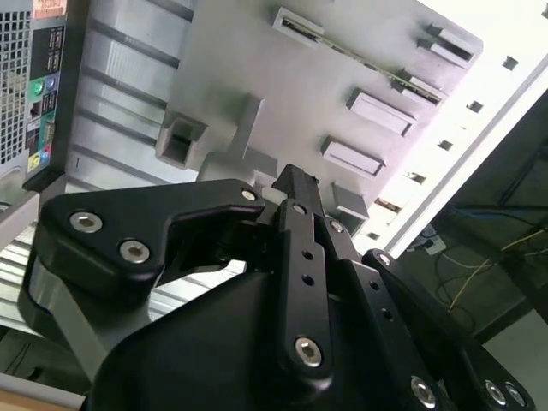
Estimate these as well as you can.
- Depth-wise, which is further back, the spot at (389, 132) or the spot at (420, 83)?
- the spot at (389, 132)
- What's the distance to the spot at (214, 20) from the camera position?
- 10.4 inches
- Tell me which of the spot at (321, 321) and the spot at (516, 145) is more distant from the lens.
- the spot at (516, 145)
- How far from the camera would you say the spot at (431, 126) is?
- 12.1 inches
- What is the direct line distance between the spot at (420, 83) and the spot at (214, 20)?
- 6.6 inches
- please estimate depth for the spot at (104, 287)
- 2.7 inches
- How far is the spot at (321, 321) to the spot at (104, 287)?
- 1.8 inches
